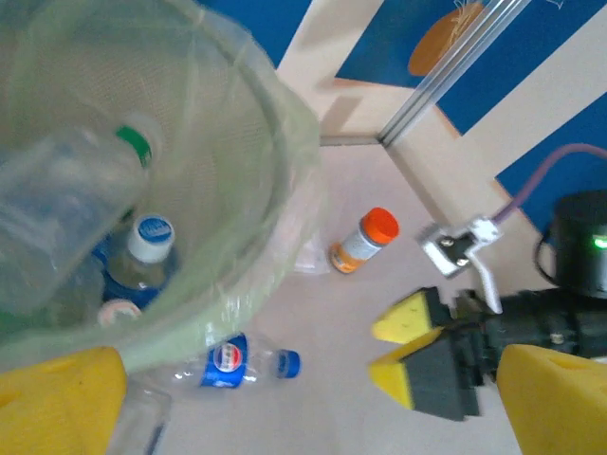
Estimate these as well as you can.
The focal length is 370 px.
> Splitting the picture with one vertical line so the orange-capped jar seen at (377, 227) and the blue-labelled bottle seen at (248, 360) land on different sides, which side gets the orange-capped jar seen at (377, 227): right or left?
Right
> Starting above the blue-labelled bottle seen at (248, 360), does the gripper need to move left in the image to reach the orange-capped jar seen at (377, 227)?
No
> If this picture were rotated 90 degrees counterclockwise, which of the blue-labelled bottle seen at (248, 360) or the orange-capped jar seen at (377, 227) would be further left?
The orange-capped jar
